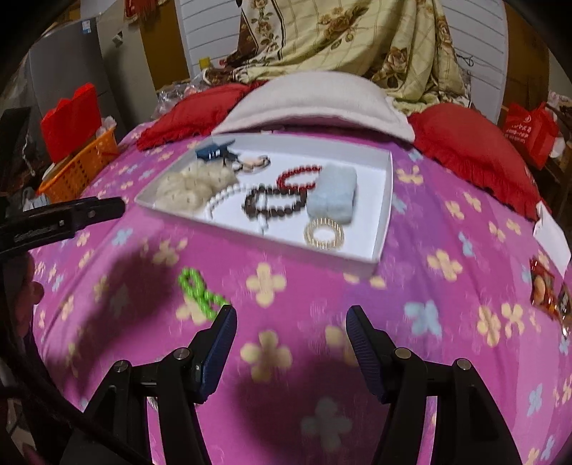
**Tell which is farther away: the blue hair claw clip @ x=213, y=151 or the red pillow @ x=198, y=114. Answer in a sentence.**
It's the red pillow.

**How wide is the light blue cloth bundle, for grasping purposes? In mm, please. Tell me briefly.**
Around 45 mm across.

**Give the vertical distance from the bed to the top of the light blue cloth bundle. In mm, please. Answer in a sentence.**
It reaches 38 mm.

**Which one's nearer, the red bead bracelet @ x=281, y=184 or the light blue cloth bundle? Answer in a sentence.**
It's the light blue cloth bundle.

